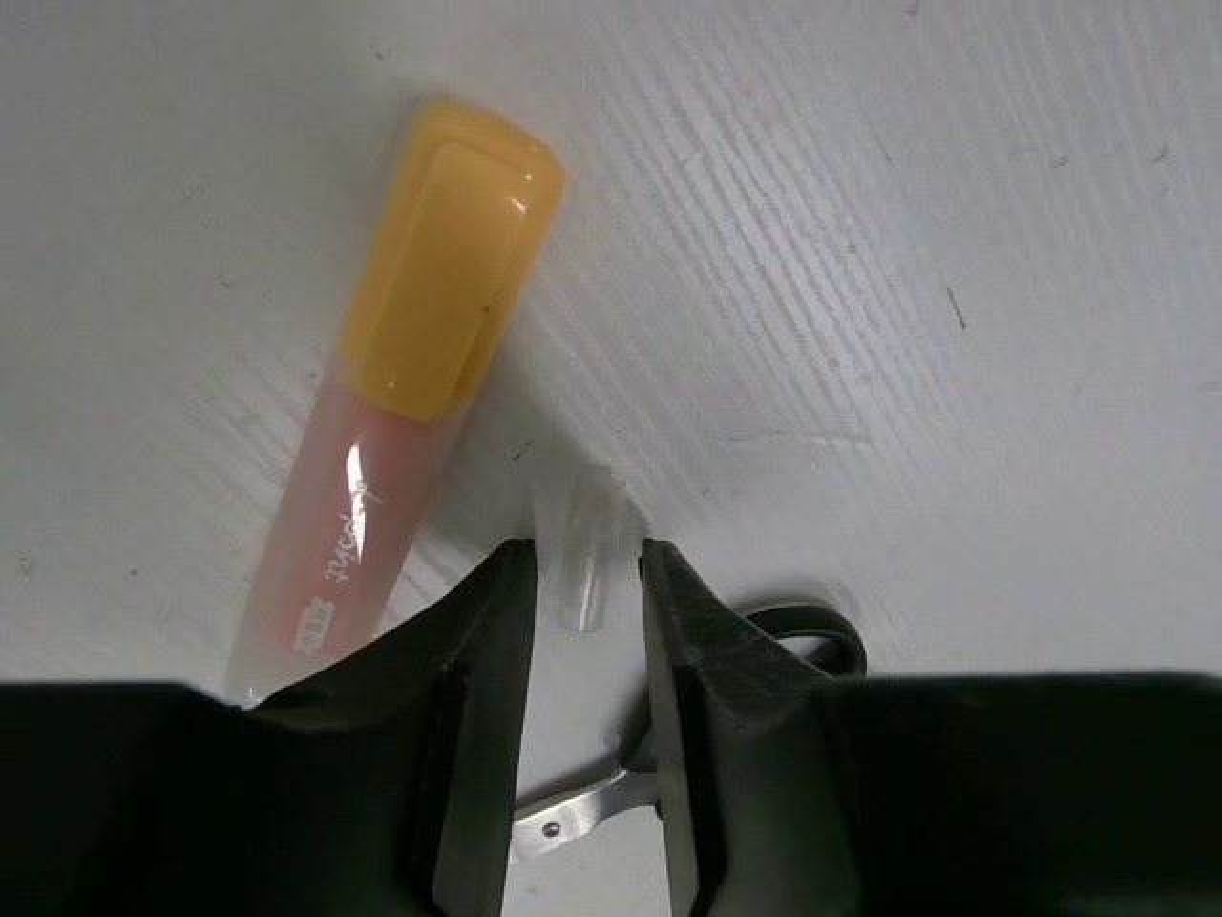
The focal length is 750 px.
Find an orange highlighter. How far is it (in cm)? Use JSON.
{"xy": [478, 186], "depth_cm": 10.3}
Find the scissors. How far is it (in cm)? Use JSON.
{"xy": [548, 822], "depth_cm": 18.2}
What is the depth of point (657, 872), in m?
0.201
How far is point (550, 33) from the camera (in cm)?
10.9
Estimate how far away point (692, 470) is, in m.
0.146
